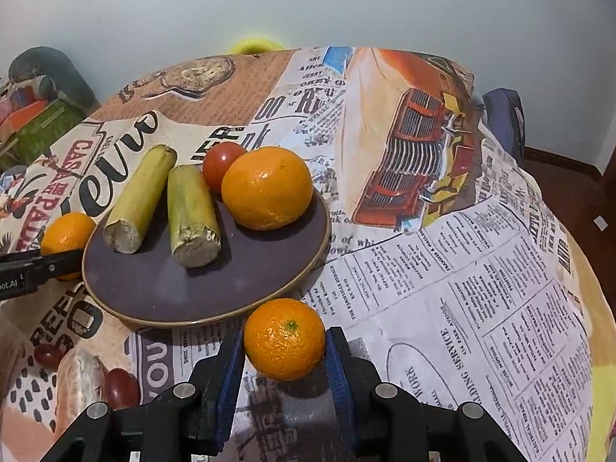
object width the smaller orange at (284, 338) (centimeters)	3.3
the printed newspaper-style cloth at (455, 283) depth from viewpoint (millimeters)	167
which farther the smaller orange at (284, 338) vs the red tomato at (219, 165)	red tomato
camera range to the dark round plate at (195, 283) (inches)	7.5
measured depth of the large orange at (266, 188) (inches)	7.4
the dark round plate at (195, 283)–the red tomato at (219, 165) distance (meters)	0.104
